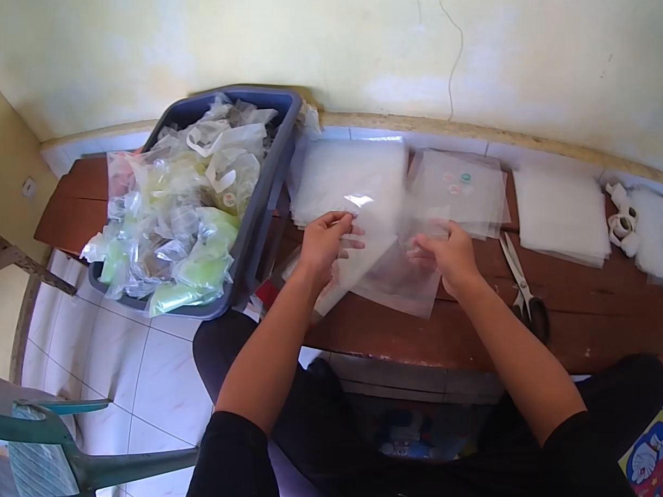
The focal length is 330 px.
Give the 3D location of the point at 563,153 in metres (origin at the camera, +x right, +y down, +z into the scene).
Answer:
(0.507, -0.217, 0.581)

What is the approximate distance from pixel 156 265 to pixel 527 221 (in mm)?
673

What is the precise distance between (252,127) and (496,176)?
50.6 centimetres

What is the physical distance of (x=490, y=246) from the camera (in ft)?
1.867

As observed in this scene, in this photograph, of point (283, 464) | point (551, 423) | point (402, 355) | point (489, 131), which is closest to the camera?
point (551, 423)

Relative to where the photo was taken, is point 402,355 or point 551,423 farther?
point 402,355

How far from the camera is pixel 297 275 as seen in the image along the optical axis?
45.5cm

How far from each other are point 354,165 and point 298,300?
360mm

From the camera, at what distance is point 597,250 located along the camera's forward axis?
50.8 cm

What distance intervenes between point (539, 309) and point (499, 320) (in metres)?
0.196

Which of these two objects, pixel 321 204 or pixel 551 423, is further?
pixel 321 204

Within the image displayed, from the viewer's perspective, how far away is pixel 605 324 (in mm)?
451

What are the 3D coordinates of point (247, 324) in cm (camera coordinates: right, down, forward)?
(-14.0, 12.4, 52.3)

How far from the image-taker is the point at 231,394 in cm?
35.7

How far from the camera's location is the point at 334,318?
0.563m

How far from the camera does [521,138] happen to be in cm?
60.6

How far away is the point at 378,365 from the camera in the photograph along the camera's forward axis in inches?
31.80

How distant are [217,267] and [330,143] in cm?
39.6

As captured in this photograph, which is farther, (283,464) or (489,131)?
(489,131)

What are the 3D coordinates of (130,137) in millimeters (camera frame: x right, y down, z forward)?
(-648, -341, 865)

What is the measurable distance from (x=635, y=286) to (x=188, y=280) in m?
0.824

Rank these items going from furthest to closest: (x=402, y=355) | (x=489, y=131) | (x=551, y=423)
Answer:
1. (x=489, y=131)
2. (x=402, y=355)
3. (x=551, y=423)

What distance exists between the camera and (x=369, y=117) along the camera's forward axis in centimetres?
68.0
